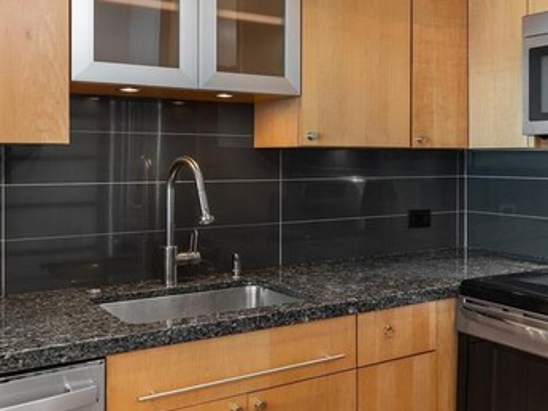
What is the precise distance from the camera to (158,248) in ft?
7.39

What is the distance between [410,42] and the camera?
2.39 m

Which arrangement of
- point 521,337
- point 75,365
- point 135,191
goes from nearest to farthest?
point 75,365
point 521,337
point 135,191

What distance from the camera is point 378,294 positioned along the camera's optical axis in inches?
78.5

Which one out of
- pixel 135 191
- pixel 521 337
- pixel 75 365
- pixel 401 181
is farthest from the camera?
pixel 401 181

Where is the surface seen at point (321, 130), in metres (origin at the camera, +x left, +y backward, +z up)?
(-0.16, -2.22, 0.25)

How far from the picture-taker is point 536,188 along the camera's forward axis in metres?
2.54

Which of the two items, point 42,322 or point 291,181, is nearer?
point 42,322

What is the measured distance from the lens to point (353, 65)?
2.27 m

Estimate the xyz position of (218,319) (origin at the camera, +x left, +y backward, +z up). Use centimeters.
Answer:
(14, -174, -29)

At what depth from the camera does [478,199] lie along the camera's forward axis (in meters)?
2.83

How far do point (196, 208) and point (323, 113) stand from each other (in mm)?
541

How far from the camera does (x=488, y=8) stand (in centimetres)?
241

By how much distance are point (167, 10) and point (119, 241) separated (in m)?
0.75

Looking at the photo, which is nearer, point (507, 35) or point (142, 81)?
point (142, 81)

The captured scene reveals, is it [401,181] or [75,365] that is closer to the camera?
[75,365]

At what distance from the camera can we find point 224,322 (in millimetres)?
1732

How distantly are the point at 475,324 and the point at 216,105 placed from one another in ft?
3.70

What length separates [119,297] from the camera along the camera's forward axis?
209 cm

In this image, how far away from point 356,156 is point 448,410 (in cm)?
102

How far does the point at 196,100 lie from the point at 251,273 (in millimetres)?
626

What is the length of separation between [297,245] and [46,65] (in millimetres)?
1112

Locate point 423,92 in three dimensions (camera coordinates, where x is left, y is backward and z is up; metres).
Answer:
(-0.56, -2.43, 0.42)
